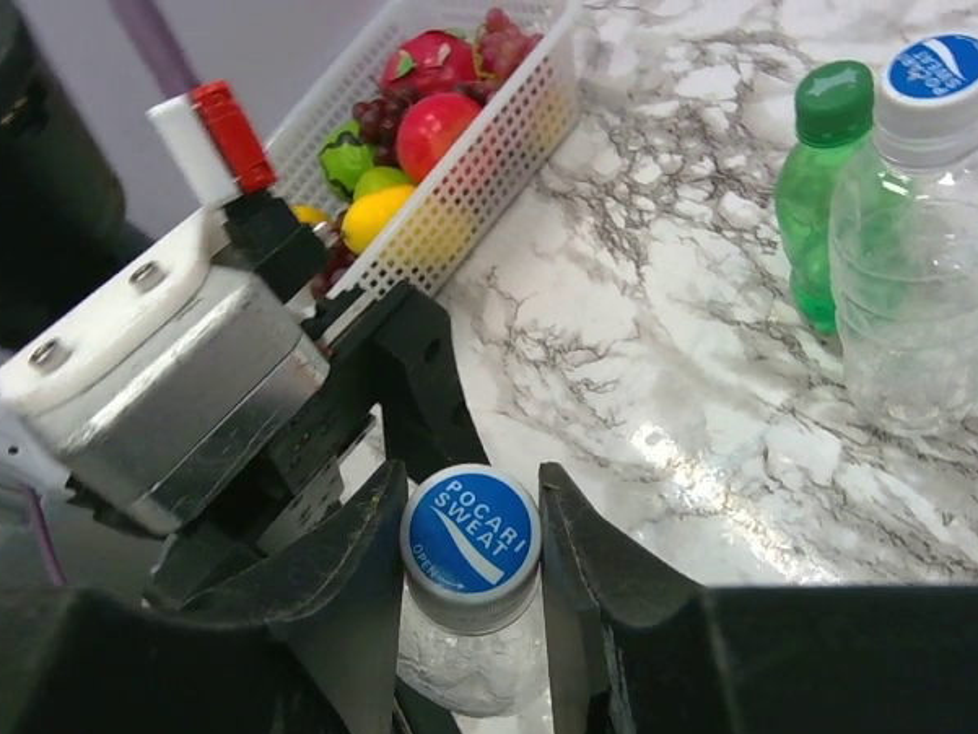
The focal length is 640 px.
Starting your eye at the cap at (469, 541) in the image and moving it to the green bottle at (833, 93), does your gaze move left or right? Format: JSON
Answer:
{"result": "right"}
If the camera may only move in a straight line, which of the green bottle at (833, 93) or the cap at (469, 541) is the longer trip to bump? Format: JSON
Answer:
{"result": "the green bottle"}
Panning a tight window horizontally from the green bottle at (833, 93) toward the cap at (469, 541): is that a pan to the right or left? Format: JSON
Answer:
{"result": "left"}
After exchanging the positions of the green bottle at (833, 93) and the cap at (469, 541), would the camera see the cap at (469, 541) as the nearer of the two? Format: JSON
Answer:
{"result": "no"}
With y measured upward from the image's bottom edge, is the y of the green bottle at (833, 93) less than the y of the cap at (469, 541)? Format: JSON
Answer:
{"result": "no"}
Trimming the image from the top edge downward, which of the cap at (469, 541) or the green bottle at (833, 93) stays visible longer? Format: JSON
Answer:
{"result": "the cap"}
